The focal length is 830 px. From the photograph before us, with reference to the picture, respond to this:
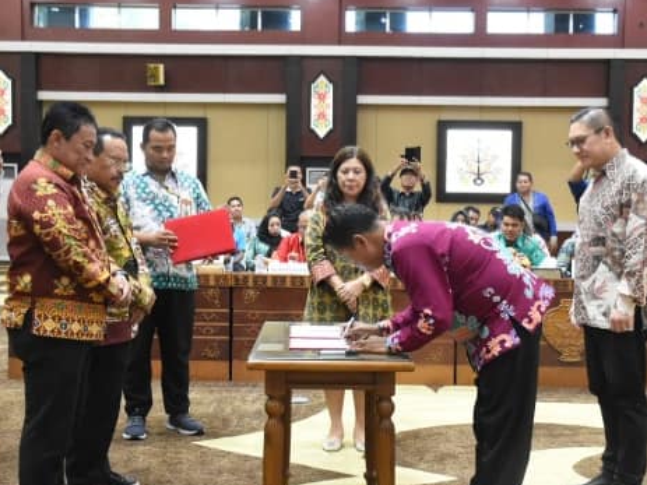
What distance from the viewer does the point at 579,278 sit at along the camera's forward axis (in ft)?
10.1

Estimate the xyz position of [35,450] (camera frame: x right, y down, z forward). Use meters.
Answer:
(-0.88, 0.64, 2.56)

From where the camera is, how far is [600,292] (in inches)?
117

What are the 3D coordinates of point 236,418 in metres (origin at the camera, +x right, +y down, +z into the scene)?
(-0.45, 0.92, 4.36)

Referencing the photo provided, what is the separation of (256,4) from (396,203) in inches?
256

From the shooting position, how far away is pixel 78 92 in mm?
11620

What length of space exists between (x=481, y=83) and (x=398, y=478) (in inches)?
345

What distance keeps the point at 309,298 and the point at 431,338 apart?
1.25 metres

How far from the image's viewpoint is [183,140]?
1165 centimetres

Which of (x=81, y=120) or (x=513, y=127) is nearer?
(x=81, y=120)

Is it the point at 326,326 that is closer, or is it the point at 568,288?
the point at 326,326

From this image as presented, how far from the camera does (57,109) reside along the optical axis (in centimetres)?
261

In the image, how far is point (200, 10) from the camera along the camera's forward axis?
11.6 meters

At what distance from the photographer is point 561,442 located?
3937mm

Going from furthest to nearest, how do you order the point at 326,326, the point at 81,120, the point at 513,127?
the point at 513,127 → the point at 326,326 → the point at 81,120

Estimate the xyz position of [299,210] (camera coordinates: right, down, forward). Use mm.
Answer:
(-237, -323, 8372)

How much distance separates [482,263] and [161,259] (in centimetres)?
182

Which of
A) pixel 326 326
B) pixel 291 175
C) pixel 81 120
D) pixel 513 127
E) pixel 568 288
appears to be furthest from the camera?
pixel 513 127

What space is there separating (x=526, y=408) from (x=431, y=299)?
0.48 m

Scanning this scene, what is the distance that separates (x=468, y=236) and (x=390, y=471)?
758 mm

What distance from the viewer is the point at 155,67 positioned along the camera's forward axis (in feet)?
37.3

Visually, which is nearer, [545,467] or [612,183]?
[612,183]

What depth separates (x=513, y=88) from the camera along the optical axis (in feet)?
37.2
